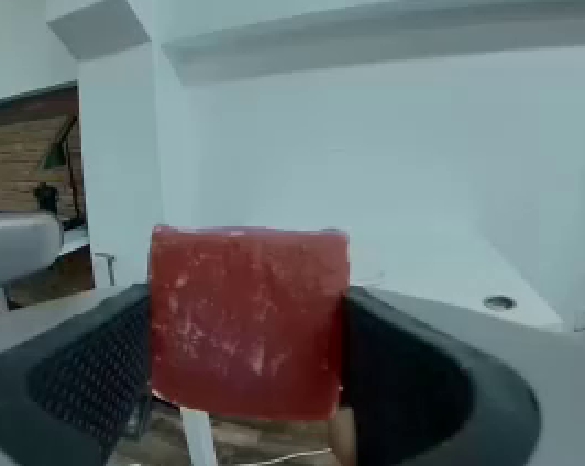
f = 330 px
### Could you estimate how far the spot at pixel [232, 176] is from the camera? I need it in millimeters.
1223 millimeters

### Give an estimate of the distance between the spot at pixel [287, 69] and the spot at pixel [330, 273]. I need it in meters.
1.099 meters

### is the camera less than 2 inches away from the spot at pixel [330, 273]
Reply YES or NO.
NO

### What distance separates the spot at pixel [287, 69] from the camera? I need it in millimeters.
1051 millimeters

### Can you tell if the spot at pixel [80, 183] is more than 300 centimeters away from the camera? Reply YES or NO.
NO

